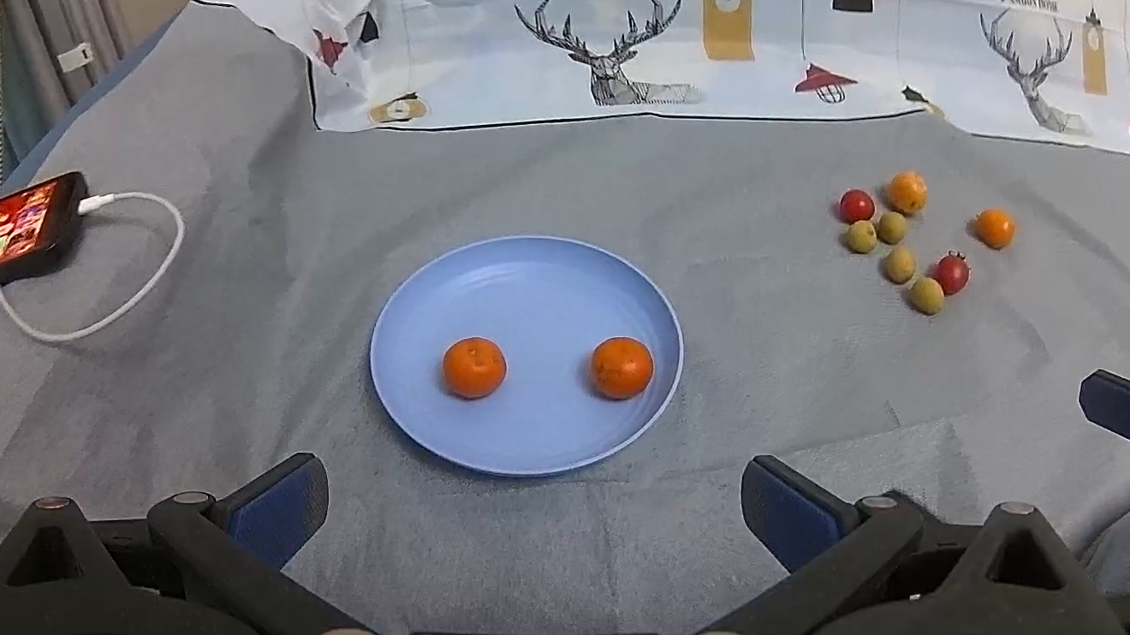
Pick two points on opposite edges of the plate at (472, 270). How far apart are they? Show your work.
Actual size: about 19.8 cm
Edge pixels: (368, 356), (683, 356)
Size in the image = 683 - 368 = 315 px
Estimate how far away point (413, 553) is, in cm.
32.4
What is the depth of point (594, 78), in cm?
68.4
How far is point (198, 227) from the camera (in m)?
0.37
